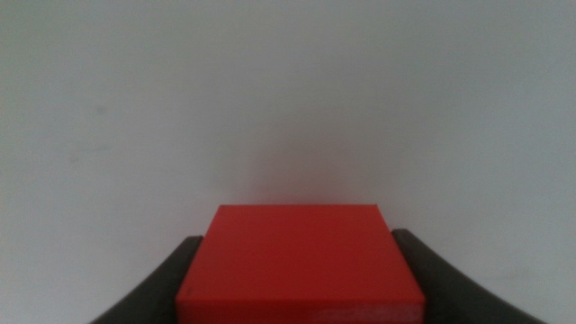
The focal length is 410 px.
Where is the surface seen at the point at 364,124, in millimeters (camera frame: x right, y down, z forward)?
(24, -13, 136)

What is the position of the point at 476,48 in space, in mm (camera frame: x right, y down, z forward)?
(59, -37, 131)

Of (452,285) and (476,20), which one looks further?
(476,20)

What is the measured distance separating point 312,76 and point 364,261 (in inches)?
2.53

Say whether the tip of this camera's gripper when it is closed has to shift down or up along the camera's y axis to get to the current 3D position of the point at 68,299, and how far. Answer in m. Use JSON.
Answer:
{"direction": "down", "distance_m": 0.021}

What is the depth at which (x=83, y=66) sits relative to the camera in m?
0.132

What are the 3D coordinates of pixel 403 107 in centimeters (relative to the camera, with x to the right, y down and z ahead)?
(3.7, -1.9, 13.5)

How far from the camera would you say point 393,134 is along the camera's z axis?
0.137 m

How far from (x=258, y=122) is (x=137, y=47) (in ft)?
0.149

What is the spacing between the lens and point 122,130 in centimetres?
13.7

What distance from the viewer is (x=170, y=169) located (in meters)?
0.140

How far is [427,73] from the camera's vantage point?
0.132 metres

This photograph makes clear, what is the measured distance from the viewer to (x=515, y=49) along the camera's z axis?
0.433ft

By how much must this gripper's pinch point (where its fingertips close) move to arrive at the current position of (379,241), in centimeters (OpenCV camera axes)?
(1.9, -0.9, -1.3)

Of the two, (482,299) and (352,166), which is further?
(352,166)

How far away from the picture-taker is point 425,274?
3.54 inches

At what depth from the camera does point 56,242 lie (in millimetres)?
146

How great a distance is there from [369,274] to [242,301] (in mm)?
29

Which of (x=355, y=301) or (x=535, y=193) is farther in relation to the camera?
(x=535, y=193)

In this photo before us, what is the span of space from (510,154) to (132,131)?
128 millimetres

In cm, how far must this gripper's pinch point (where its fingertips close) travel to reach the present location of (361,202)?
3.4

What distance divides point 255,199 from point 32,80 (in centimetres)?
8.2

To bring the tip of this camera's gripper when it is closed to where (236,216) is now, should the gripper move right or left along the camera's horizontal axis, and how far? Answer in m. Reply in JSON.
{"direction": "left", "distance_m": 0.020}

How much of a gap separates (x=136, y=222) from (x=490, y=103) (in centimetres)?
12.7

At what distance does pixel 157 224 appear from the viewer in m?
0.145
